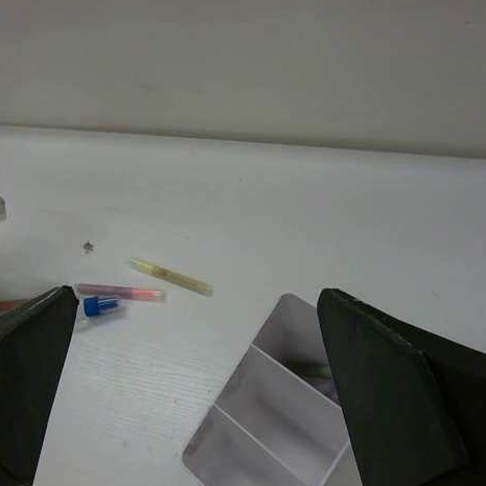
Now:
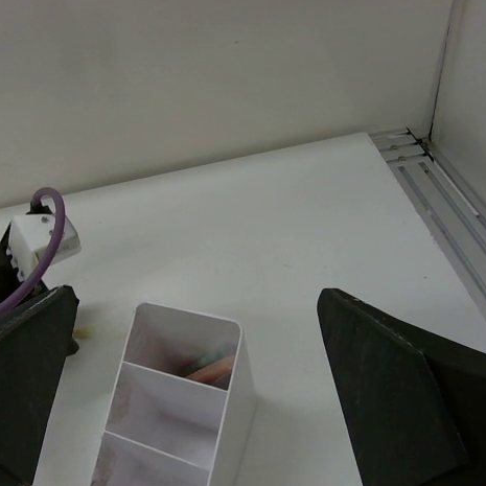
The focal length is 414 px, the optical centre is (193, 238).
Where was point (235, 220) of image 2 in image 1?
[387, 223]
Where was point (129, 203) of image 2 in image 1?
[274, 168]
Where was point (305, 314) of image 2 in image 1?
hidden
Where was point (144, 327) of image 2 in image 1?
[280, 316]
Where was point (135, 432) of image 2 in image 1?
[233, 409]
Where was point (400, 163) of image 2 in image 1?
out of view
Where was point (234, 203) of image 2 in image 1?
[390, 204]
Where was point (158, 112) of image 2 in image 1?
[340, 81]
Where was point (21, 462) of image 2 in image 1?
on the gripper
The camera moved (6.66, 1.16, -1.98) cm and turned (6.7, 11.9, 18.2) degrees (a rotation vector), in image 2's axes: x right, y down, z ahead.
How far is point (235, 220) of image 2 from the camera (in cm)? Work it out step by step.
Match in image 1: (387, 223)
Lens distortion: small
Without the rotation = (387, 223) rotated by (-6.7, -11.9, -18.2) degrees = (285, 228)
Shift in x = 285 - 235 = 50 px
Pixels from centre = 285 - 193 = 92 px
Depth = (focal length * move right - pixels from centre * move ahead) / shift = (414 * 6.66 - 92 * (-1.98)) / 50 = (2757.24 - (-182.16)) / 50 = 2939.4 / 50 = 58.8 cm
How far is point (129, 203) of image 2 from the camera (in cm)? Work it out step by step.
Match in image 1: (274, 168)
Lens distortion: small
Without the rotation = (274, 168) rotated by (-6.7, -11.9, -18.2) degrees = (170, 209)
Shift in x = 170 - 129 = 41 px
Pixels from centre = 170 - 193 = -23 px
Depth = (focal length * move right - pixels from centre * move ahead) / shift = (414 * 6.66 - (-23) * (-1.98)) / 41 = (2757.24 - 45.54) / 41 = 2711.7 / 41 = 66.1 cm
